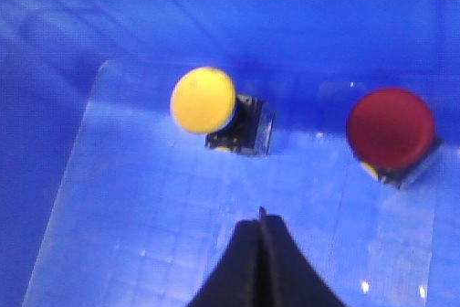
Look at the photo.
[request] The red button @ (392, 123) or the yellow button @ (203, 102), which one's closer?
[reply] Looks like the red button.
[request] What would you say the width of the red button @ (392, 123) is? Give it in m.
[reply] 0.038 meters wide.
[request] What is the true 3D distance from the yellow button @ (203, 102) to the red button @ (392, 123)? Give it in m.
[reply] 0.100 meters
